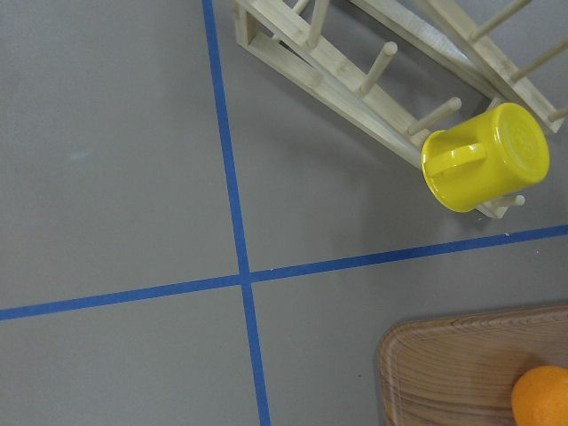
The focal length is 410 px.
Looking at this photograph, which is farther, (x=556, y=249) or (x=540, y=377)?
(x=556, y=249)

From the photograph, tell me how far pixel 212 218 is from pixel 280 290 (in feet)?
0.319

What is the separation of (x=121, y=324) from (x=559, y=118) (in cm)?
46.4

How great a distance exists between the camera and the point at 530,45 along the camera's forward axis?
424 millimetres

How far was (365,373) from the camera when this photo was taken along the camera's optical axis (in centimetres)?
40.5

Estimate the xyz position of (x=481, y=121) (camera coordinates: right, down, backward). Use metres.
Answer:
(0.151, -0.072, -0.315)

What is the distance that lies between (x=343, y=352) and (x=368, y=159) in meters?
0.194

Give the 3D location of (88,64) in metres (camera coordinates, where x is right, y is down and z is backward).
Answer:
(-0.193, -0.149, -0.406)

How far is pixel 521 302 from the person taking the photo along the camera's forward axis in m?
0.415

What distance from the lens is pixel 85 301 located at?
1.302 ft

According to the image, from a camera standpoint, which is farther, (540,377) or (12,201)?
(12,201)

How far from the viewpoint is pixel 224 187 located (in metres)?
0.407

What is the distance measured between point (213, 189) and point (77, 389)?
0.759 feet

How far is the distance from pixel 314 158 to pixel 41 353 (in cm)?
32.4

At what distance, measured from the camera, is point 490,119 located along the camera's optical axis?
1.009ft

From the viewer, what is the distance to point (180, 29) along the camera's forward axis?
1.347 feet

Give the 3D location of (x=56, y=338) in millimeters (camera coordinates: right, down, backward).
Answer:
(-218, 119, -394)

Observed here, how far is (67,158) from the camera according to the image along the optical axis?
402mm

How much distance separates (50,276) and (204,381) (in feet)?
0.590

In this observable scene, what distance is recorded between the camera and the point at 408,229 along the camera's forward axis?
16.26 inches
